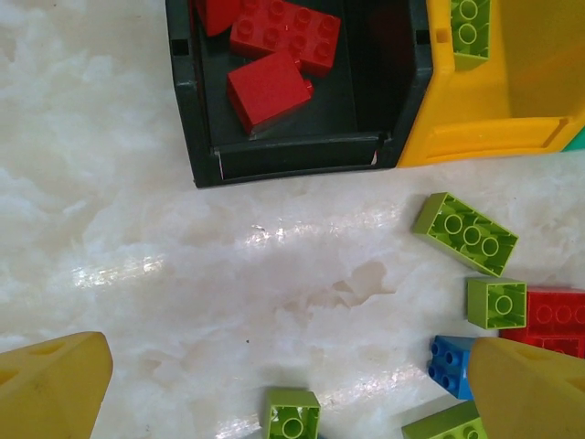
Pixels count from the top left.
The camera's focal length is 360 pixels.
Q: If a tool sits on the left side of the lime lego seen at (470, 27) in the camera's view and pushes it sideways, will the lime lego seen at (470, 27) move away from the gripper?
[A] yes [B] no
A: A
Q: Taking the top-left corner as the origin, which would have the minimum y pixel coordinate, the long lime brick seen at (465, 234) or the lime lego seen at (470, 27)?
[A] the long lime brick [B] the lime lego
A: B
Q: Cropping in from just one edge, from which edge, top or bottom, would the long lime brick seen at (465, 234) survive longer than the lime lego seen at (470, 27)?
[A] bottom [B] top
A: B
